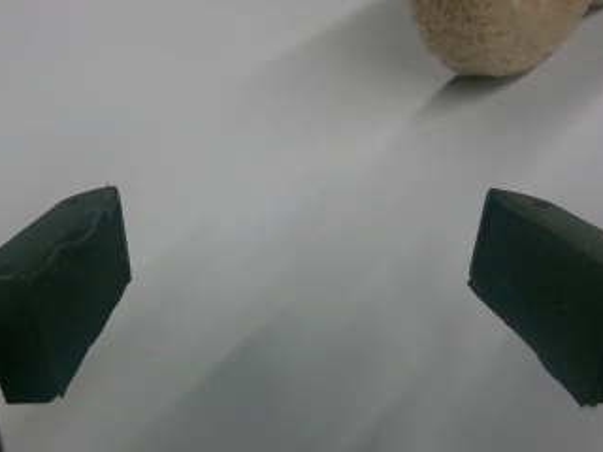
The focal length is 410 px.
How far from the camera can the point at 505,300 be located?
0.089 meters

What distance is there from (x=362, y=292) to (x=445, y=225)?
4.1cm

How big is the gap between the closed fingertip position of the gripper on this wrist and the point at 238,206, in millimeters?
54

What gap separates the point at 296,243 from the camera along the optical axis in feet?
0.477

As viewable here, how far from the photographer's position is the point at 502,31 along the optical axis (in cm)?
15.9

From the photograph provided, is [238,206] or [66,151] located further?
[66,151]

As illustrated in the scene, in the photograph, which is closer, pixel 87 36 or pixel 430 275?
pixel 430 275

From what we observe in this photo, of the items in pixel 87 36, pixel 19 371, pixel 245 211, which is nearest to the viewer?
pixel 19 371

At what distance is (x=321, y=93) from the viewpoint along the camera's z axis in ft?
0.650

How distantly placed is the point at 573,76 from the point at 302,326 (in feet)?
0.575

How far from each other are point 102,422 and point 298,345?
5.9 cm

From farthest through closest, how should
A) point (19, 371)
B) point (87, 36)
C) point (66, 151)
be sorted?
point (87, 36)
point (66, 151)
point (19, 371)

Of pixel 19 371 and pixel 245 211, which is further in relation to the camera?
pixel 245 211

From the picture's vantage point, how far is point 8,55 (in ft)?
0.768

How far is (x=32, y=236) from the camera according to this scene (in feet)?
0.232

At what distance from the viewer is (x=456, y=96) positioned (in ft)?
0.628

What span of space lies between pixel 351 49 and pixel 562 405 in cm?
18.2

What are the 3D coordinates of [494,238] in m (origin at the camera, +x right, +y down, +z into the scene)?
(0.042, 0.003, 0.091)

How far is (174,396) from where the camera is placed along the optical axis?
0.114 metres

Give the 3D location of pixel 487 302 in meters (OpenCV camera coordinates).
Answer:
(0.041, 0.017, 0.095)

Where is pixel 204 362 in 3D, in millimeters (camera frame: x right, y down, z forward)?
(-29, 41, 120)

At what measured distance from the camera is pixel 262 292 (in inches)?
5.28

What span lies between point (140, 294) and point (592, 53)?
23.4 centimetres

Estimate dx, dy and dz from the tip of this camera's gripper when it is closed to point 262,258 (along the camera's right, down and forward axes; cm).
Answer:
(-1.1, 1.6, 3.4)

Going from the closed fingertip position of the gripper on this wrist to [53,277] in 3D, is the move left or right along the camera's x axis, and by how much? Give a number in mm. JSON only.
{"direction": "left", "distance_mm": 39}

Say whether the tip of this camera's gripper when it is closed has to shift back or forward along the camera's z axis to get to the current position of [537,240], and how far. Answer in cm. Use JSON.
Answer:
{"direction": "back", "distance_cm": 2.7}

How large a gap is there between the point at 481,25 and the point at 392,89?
50mm
